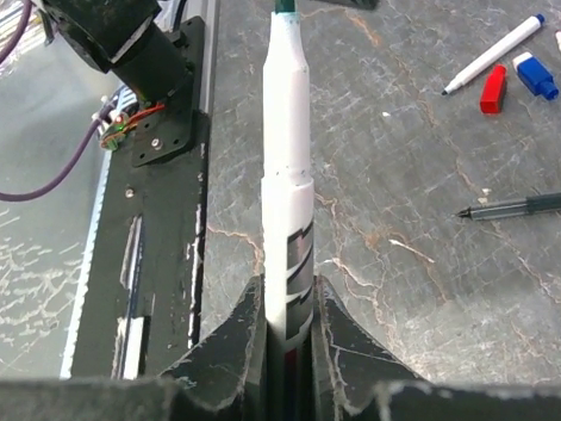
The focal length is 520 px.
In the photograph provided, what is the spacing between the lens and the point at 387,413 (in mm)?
35

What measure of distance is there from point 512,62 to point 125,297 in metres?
0.342

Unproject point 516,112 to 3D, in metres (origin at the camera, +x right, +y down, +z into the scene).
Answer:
(0.155, -0.064, 0.334)

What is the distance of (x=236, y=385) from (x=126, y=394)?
0.041 metres

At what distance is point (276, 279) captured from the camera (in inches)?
3.96

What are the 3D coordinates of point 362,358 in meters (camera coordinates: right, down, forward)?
(0.014, 0.025, 0.087)

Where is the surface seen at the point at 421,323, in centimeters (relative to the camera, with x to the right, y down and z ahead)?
(8.1, 6.5, 29.2)

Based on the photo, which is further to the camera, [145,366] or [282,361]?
[145,366]

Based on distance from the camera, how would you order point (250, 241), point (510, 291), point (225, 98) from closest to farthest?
point (510, 291)
point (250, 241)
point (225, 98)

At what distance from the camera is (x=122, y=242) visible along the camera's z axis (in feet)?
1.499

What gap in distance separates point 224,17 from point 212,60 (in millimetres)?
65

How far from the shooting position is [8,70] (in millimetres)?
797

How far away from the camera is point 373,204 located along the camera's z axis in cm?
35.2

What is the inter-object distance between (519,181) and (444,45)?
0.141 metres

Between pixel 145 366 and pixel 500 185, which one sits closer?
pixel 500 185

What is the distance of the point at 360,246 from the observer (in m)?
0.340

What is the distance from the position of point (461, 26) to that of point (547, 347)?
0.836 feet

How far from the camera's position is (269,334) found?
0.343ft

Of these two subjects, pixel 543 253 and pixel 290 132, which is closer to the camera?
pixel 290 132

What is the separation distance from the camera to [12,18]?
91.0 centimetres

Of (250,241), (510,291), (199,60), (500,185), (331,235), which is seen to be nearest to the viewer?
(510,291)

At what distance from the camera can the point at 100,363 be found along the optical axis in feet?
1.297

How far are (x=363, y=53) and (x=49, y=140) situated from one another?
15.51 inches
